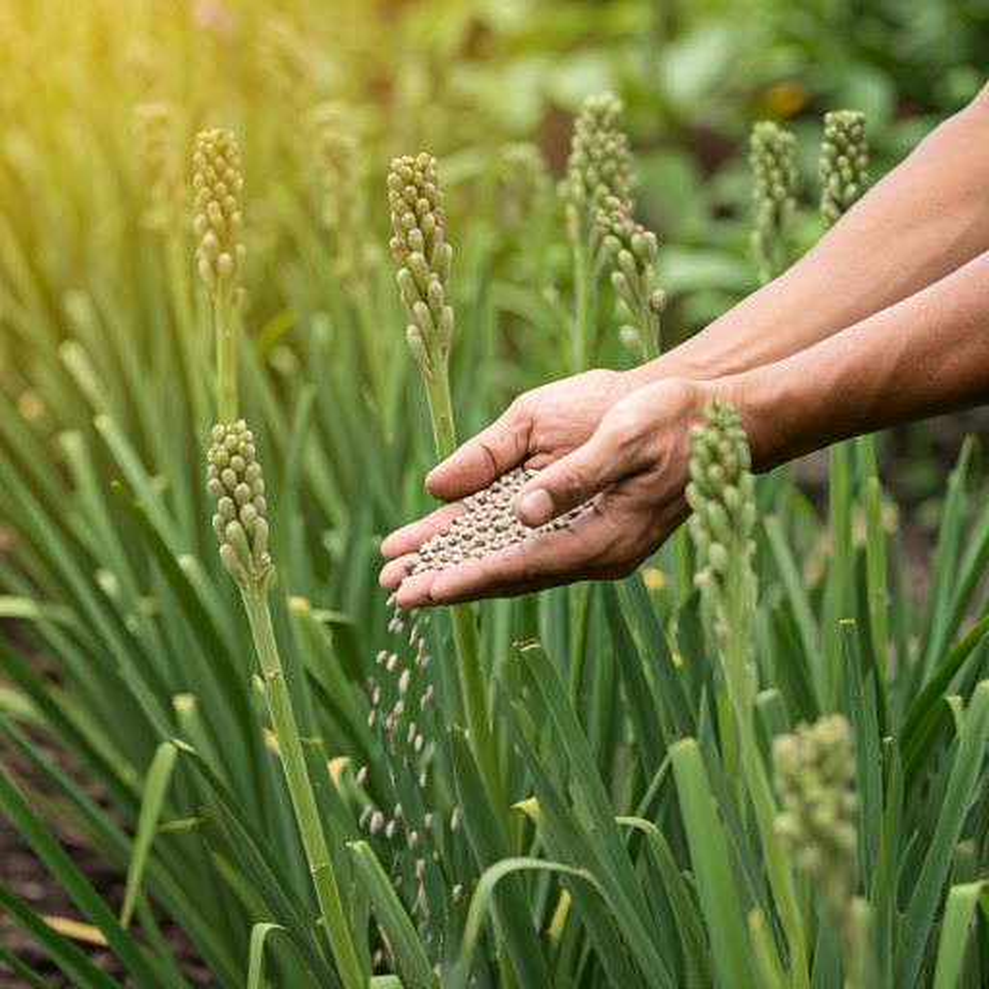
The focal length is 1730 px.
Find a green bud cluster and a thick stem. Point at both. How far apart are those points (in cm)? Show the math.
Green bud cluster: pixel (723, 512), depth ≈ 61.3 cm
Thick stem: pixel (466, 611), depth ≈ 78.0 cm
Offset in the image plane ≈ 10.5 cm
Depth offset = 78.0 − 61.3 = 16.7 cm
Total distance = √(offset in the image plane² + depth offset²) = √(10.5² + 16.7²) = 19.7 cm
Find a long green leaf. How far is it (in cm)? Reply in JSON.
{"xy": [147, 823], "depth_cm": 84.2}
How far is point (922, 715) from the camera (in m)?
0.826
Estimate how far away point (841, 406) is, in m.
0.752
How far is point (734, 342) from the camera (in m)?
0.871
